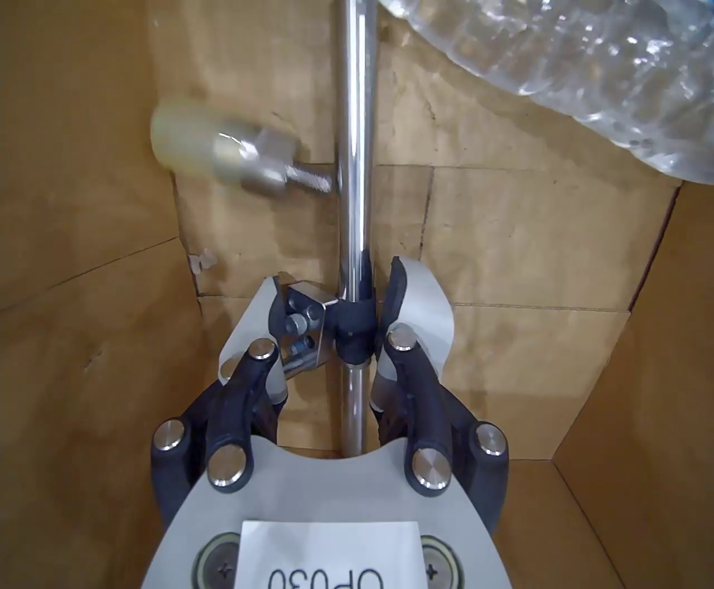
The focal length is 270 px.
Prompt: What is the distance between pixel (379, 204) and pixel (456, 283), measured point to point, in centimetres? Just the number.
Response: 6

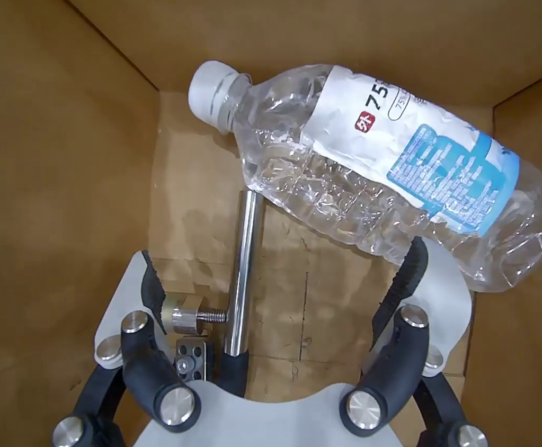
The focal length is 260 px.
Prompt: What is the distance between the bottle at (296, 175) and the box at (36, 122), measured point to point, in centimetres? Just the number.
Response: 11

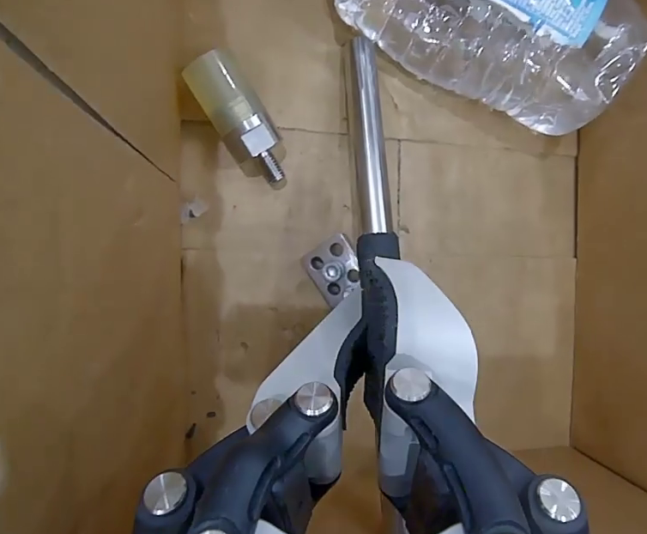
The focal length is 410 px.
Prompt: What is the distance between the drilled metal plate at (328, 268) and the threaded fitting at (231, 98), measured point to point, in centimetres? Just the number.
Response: 9

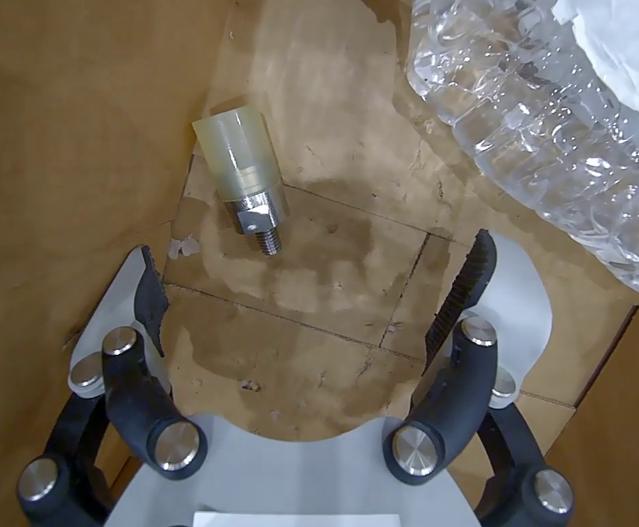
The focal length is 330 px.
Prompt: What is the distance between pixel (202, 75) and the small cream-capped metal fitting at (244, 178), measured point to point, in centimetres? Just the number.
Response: 4

